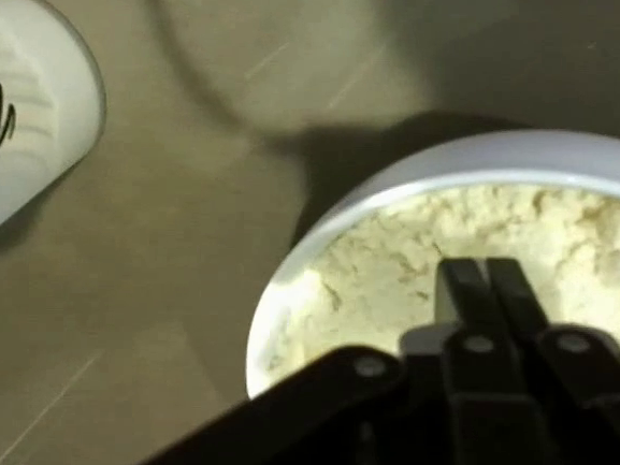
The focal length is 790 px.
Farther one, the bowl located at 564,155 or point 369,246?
point 369,246
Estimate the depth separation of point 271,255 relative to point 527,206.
approximately 103 millimetres
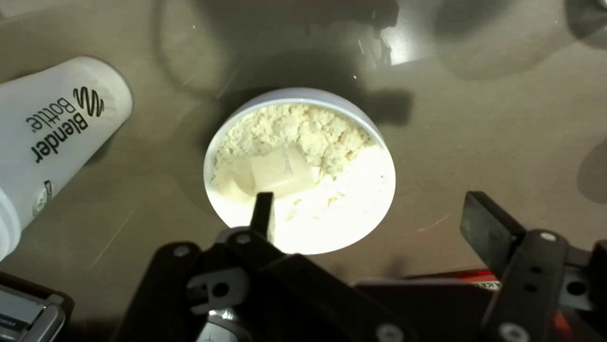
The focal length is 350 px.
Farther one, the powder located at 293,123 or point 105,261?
point 105,261
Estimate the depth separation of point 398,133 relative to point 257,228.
approximately 215 millimetres
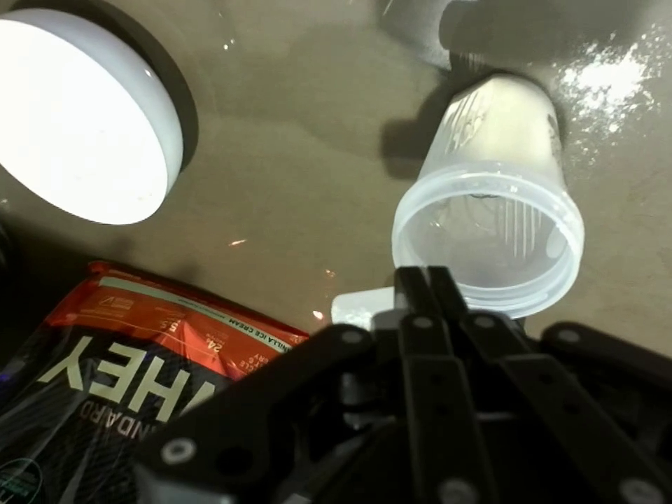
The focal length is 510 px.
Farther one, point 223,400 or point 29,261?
point 29,261
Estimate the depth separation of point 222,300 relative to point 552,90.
approximately 260 millimetres
